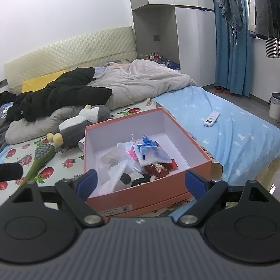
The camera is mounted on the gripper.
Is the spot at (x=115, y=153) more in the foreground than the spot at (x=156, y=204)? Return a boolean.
false
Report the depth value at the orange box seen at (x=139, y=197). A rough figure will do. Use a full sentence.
Judging by eye, the orange box seen at (x=139, y=197) is 35 centimetres from the camera.
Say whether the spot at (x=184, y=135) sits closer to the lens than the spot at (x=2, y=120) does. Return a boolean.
true
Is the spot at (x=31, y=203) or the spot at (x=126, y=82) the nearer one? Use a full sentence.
Of the spot at (x=126, y=82) and the spot at (x=31, y=203), the one nearer the lens is the spot at (x=31, y=203).
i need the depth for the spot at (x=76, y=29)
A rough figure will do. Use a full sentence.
Seen from the camera, the spot at (x=76, y=29) lies at a depth of 167 centimetres.
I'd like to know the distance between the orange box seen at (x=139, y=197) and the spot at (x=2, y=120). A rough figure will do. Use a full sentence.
The segment joining the orange box seen at (x=139, y=197) and the spot at (x=2, y=120) has a length of 135 centimetres.
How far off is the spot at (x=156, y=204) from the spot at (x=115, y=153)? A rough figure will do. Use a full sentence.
The actual distance between the spot at (x=115, y=153) and the spot at (x=156, y=204) is close to 27 centimetres.
